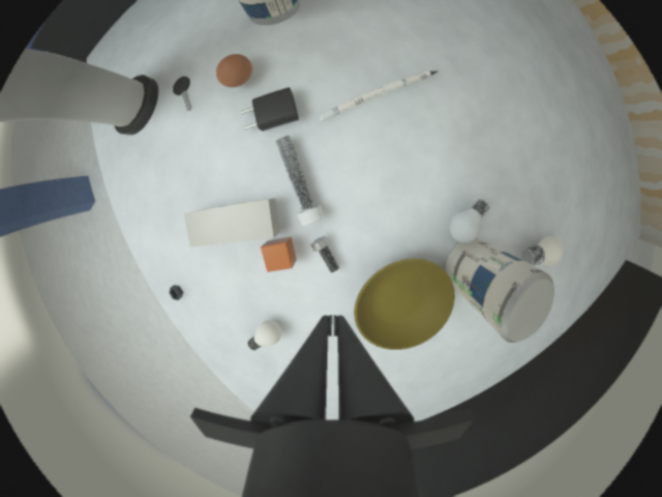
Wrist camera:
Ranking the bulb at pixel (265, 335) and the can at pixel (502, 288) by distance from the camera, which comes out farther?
The bulb

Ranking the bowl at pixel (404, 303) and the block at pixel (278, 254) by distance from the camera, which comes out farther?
The bowl

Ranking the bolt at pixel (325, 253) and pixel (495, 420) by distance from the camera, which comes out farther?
Pixel (495, 420)

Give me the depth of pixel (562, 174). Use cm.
Approx. 20.2cm

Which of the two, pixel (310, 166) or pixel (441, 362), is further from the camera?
Pixel (441, 362)

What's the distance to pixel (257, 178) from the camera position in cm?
Approx. 22.6cm

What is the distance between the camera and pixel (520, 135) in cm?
Approx. 19.5cm

